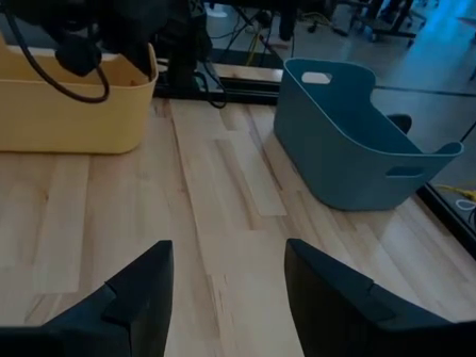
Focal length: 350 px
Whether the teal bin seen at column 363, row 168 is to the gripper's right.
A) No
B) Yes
B)
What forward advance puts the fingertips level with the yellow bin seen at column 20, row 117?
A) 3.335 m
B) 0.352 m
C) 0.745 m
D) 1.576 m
B)
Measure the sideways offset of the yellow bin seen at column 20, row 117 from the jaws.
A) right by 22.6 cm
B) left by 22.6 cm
B)
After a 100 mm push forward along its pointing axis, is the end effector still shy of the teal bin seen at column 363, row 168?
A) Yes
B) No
A)
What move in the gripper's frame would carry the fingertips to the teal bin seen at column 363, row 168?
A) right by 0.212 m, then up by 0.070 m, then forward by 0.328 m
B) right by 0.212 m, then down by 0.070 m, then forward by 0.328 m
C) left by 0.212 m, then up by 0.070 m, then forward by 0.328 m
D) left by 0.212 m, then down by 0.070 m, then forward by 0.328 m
B)
